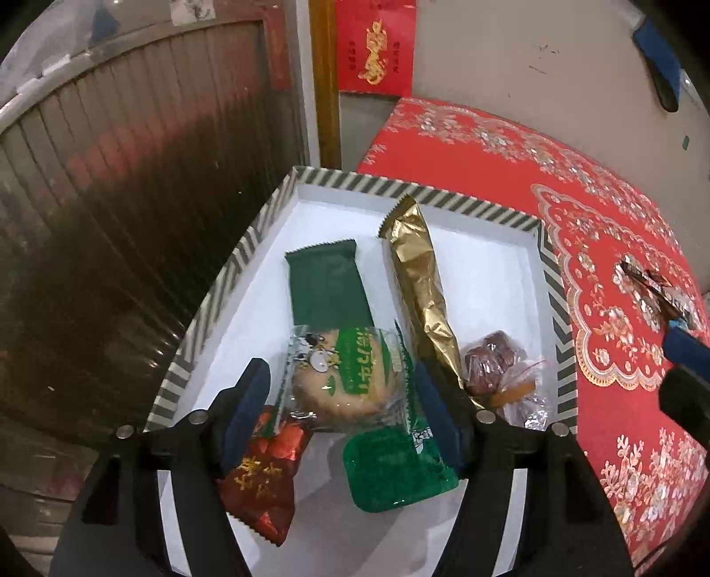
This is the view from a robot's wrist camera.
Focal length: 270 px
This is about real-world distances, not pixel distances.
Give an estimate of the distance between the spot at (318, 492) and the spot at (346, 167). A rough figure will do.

77 cm

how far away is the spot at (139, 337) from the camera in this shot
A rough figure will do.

28 cm

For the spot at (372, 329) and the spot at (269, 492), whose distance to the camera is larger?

The spot at (372, 329)

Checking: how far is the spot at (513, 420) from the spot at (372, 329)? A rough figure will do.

9 cm

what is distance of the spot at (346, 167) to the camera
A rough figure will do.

73 cm

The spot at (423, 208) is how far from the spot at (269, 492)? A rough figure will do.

22 cm

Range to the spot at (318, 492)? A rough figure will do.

12 cm

